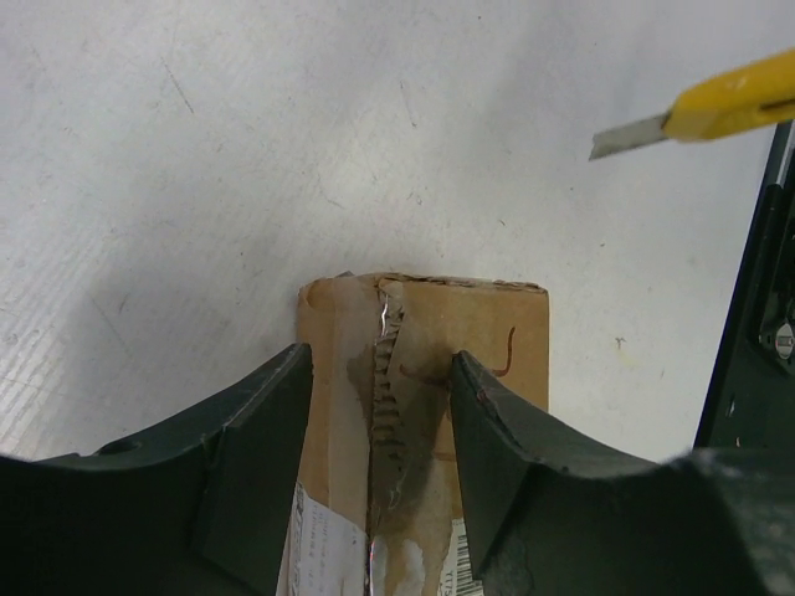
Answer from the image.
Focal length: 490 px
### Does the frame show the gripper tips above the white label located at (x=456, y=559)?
yes

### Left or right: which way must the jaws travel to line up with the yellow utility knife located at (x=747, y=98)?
right

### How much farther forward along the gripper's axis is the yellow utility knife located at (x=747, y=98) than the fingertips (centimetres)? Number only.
1.0

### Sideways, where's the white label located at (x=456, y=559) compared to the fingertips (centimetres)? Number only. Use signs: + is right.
+2.5

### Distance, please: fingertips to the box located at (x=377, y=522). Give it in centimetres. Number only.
4.7

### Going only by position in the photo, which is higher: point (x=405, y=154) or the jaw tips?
point (x=405, y=154)

